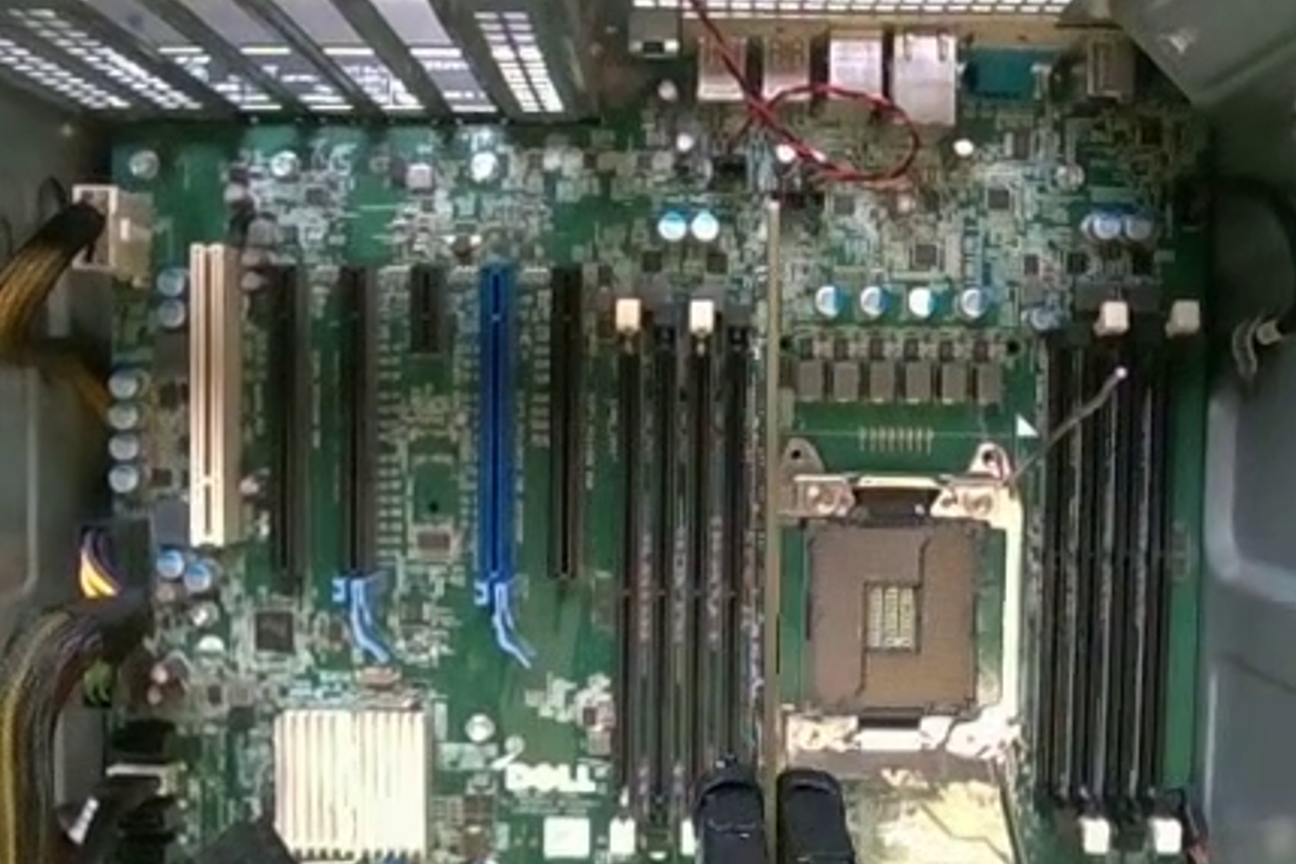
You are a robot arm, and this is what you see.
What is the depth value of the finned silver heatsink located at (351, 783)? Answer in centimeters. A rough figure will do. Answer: around 35 cm
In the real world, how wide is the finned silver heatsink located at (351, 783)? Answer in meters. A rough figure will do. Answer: around 0.04 m
